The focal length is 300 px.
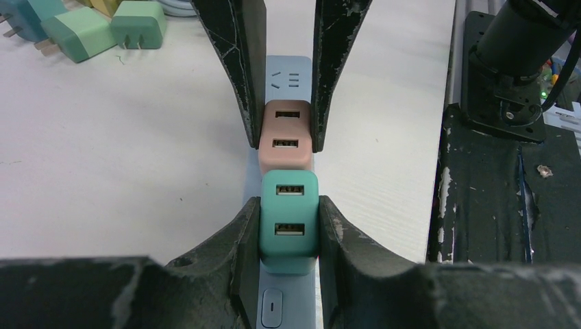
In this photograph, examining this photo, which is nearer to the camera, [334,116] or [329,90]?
[329,90]

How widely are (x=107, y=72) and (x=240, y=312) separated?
0.927ft

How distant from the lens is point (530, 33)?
9.85 inches

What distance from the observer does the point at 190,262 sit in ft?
0.234

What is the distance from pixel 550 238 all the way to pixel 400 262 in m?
0.209

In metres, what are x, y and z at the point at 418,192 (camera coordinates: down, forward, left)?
(0.020, 0.226, -0.095)

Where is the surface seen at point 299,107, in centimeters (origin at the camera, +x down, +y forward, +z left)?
(-3.0, 15.2, -0.2)

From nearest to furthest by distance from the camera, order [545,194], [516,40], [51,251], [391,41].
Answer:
[51,251]
[545,194]
[516,40]
[391,41]

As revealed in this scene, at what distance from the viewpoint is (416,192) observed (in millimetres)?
226

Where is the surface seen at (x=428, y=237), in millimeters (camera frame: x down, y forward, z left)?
(51, 209, -95)

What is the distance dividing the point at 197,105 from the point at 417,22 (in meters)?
0.284

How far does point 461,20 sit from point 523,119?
176 mm

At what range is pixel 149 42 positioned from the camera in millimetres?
290

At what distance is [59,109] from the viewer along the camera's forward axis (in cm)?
24.6

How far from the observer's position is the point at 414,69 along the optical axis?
12.15 inches

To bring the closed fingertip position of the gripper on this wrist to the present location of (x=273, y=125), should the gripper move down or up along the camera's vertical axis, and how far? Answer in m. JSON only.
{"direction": "up", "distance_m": 0.038}

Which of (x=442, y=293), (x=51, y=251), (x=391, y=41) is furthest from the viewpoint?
(x=391, y=41)

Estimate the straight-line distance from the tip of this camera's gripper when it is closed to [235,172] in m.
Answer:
0.088

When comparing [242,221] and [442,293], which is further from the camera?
[242,221]

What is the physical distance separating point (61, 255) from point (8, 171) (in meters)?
0.085

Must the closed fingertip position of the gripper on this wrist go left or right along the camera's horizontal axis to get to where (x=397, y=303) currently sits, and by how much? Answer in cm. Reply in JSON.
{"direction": "right", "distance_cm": 1.7}

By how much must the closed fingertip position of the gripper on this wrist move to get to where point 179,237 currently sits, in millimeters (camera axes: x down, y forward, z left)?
(29, 45, 74)

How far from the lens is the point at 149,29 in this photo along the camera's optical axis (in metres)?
0.280

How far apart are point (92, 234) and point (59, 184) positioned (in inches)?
2.00

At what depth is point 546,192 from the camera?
0.229 metres

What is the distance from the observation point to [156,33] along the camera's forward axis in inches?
11.23

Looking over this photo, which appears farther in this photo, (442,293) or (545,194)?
(545,194)
